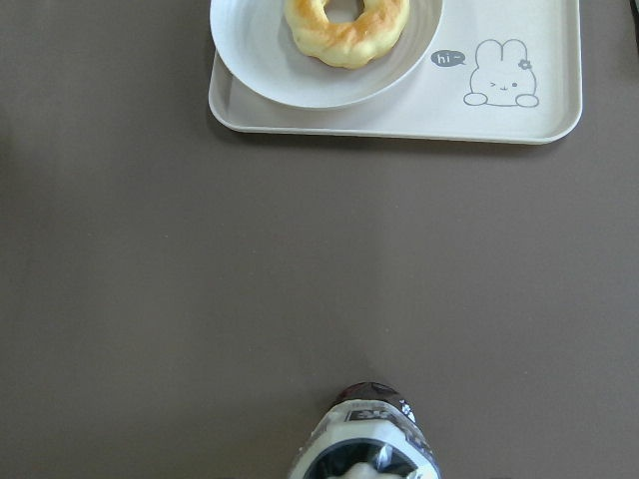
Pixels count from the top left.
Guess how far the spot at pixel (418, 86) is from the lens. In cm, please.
39.2 centimeters
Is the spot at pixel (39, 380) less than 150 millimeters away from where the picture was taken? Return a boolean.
false
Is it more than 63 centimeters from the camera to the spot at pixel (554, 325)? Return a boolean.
false
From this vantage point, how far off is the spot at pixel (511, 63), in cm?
38.8 centimeters
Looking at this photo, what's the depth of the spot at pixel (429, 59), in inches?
15.6 inches
